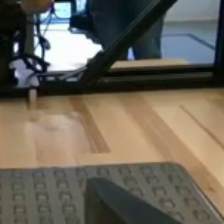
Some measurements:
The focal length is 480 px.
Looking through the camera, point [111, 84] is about 79.1 centimetres away.
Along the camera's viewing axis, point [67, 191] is 35.5 centimetres out.
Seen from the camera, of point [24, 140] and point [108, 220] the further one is point [24, 140].
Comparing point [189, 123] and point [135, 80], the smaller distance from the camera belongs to point [189, 123].
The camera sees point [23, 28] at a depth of 72.3 centimetres.
